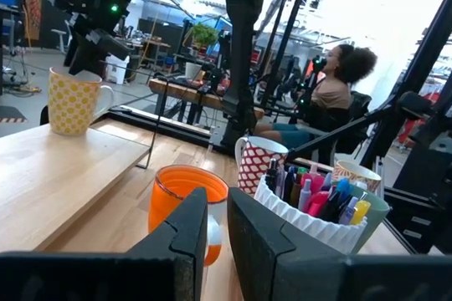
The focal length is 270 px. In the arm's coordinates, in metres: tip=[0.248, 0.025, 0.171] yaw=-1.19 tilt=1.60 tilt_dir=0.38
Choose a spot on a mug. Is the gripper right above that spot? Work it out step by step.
Mug: pixel (73, 89)
Spot straight below the gripper: below the image
Error right in the image ~ -0.209 m
Error up in the image ~ 0.358 m
Image right, in the arm's axes = (cos(yaw), sin(yaw)) = (cos(-1.19), sin(-1.19)) = (0.372, -0.928)
Image up, in the arm's axes = (-sin(yaw), cos(yaw)) = (0.928, 0.372)
Move = error right * image right + error up * image up = -0.209 * (0.372, -0.928) + 0.358 * (0.928, 0.372) = (0.254, 0.327) m
New position = tip + move = (0.248, 0.025) + (0.254, 0.327) = (0.502, 0.352) m
Distance to move = sqrt(0.254**2 + 0.327**2) = 0.414 m
Lined up (within 0.02 m)? 0.414 >= 0.02, so no
